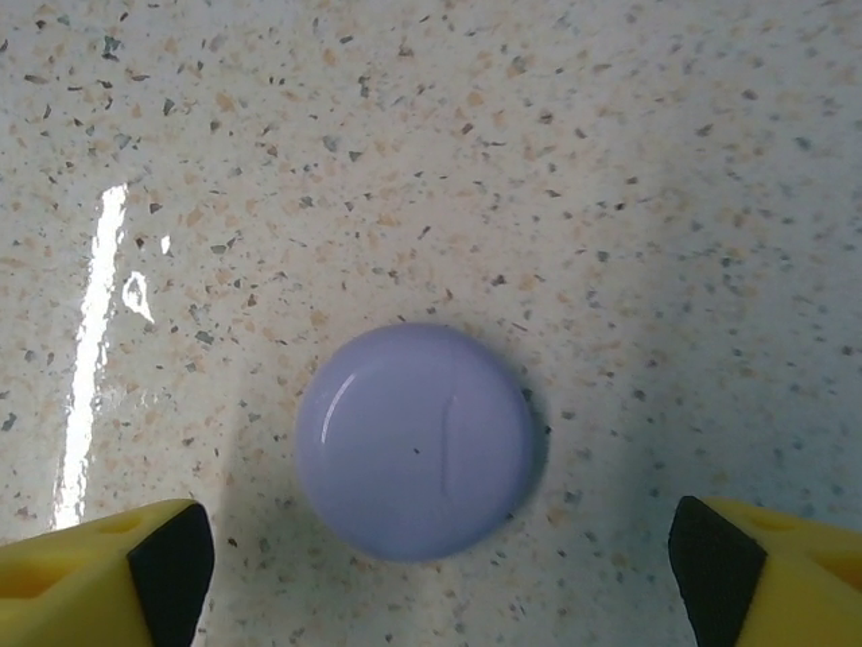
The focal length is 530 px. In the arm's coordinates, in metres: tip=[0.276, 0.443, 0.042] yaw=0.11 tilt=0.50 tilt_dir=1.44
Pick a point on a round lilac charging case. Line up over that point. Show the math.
Round lilac charging case: pixel (414, 430)
Spot straight below the gripper: (433, 505)
Gap right in the image ≈ -0.004 m
Gap up in the image ≈ 0.015 m
Image right, in the arm's axes = (cos(yaw), sin(yaw)) = (cos(0.11), sin(0.11)) = (0.994, 0.110)
Image up, in the arm's axes = (-sin(yaw), cos(yaw)) = (-0.110, 0.994)
Move = gap right × image right + gap up × image up = -0.004 × (0.994, 0.110) + 0.015 × (-0.110, 0.994) = (-0.006, 0.014) m
New position = tip + move = (0.276, 0.443) + (-0.006, 0.014) = (0.270, 0.457) m
Distance to move = √((-0.006)² + 0.014²) = 0.015 m
Lined up before moving (within 0.02 m)? 0.015 < 0.02, so yes
